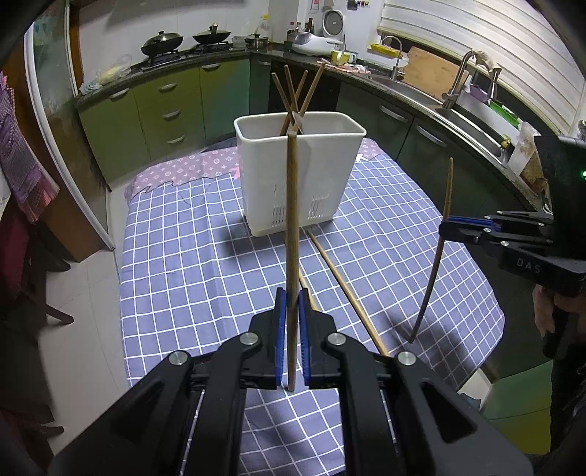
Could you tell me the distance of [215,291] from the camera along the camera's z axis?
271 millimetres

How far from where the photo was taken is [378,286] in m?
0.295

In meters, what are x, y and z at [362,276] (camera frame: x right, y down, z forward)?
(0.101, 0.052, 0.303)

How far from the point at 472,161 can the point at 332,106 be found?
732mm

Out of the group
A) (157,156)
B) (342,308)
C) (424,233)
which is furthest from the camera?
(157,156)

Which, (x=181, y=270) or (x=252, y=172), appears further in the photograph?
(x=181, y=270)

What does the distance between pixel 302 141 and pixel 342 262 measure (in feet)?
0.580

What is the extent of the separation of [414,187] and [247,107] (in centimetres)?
165.5

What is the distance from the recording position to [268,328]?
8.7 centimetres

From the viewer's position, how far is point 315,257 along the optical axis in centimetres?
31.5

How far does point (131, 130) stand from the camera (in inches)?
44.73

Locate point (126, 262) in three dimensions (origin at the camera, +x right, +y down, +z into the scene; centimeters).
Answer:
(-24.9, 3.4, 27.6)

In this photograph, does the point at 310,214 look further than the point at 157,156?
No

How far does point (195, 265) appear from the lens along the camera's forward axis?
0.949 feet

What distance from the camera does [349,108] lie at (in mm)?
923

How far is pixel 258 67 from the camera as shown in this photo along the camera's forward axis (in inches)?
49.27

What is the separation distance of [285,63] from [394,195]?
118.3 cm

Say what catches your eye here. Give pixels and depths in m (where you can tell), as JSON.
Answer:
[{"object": "counter", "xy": [190, 256], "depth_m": 0.297}, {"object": "wooden chopstick", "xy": [292, 234]}]
